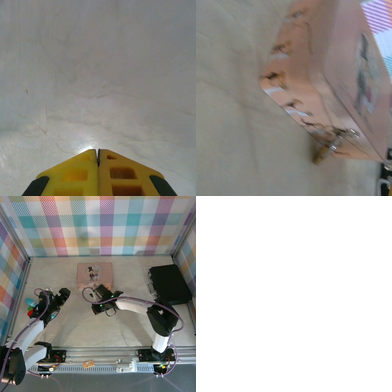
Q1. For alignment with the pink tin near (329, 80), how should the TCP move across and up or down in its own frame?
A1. Correction is 47 mm right and 2 mm up.

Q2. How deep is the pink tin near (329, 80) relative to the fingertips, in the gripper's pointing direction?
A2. 139 mm forward.

